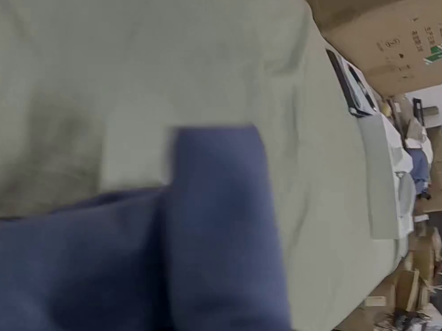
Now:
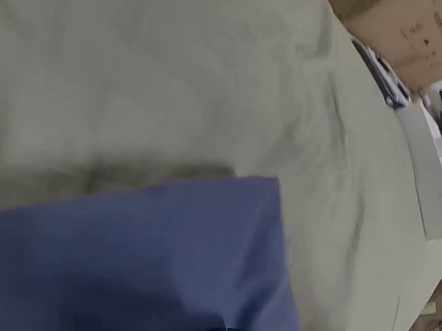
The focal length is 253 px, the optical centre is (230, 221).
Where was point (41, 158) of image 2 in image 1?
[55, 164]
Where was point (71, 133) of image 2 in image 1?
[78, 145]
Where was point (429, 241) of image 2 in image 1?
[375, 239]
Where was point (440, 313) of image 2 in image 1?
[390, 306]
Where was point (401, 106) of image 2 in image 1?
[365, 115]
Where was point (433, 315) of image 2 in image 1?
[382, 307]
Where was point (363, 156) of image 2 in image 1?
[314, 164]
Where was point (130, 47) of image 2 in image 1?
[124, 69]
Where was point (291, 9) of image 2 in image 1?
[271, 22]
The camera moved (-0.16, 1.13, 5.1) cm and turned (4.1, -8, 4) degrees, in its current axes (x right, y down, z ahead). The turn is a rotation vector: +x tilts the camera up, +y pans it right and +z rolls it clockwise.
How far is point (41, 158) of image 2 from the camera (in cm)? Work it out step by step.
In image 1: (55, 164)
Lens distortion: too large to triangulate
Depth by eye ≈ 9.6 cm
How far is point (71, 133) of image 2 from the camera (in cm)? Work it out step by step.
In image 1: (78, 145)
Lens distortion: too large to triangulate
Depth by eye ≈ 10.6 cm
